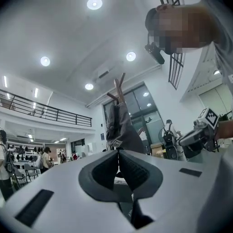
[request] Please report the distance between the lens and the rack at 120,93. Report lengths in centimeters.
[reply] 40.2 centimeters
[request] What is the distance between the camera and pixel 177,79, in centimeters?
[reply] 234.2 centimeters
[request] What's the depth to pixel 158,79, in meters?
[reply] 3.550 meters
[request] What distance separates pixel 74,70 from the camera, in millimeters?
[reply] 3677 millimeters
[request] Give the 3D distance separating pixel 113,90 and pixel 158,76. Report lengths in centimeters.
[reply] 318.0 centimeters
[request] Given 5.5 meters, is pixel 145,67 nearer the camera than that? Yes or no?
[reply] Yes
